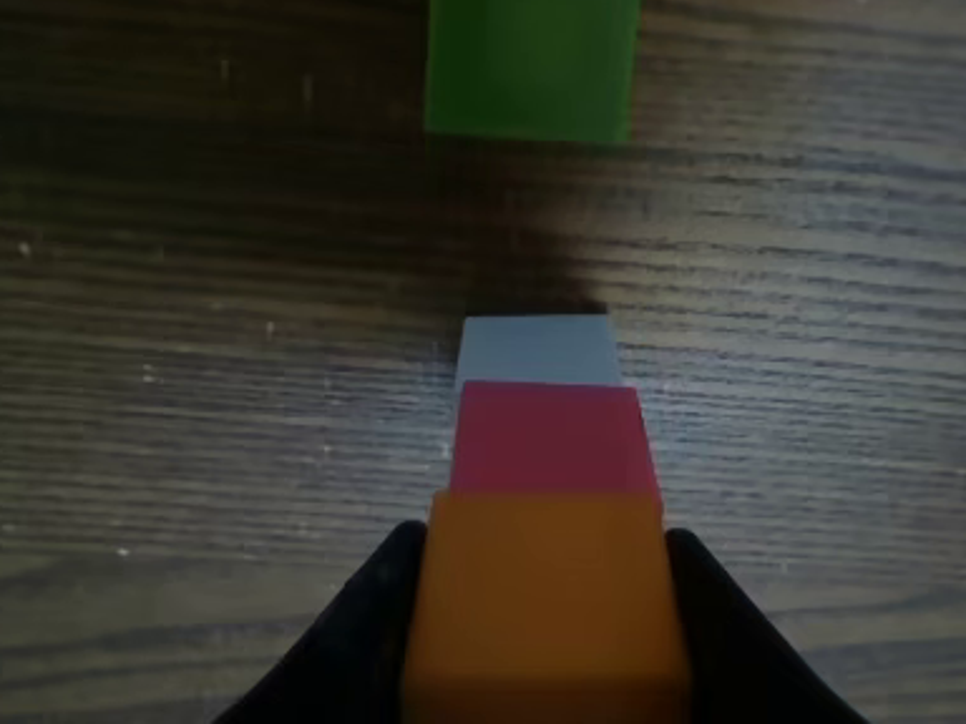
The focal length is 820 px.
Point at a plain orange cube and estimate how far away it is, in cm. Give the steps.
Position in the image: (547, 632)
Edges: (416, 607), (675, 607)
Span in the image = 675 − 416 = 259 px
Real span ≈ 2.4 cm
Depth = focal length × real span ÷ span in the image = 820 × 2.4 ÷ 259 = 7.6 cm
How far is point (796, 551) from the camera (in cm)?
16.6
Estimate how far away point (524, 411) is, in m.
0.108
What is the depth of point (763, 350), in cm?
14.8
